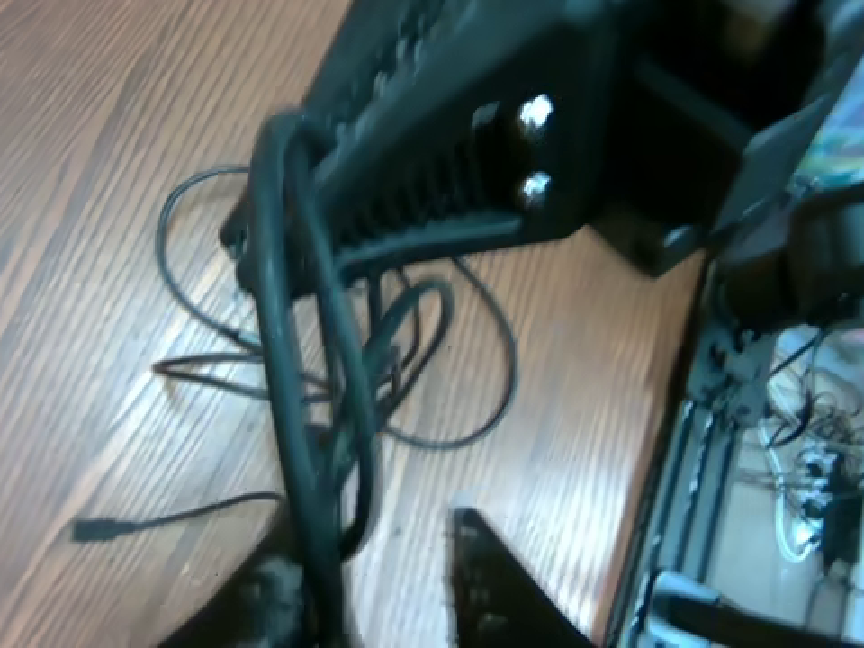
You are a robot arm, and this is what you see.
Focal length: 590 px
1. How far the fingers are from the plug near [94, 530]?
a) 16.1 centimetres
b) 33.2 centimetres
b)
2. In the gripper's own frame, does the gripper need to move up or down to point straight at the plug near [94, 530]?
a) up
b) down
b)
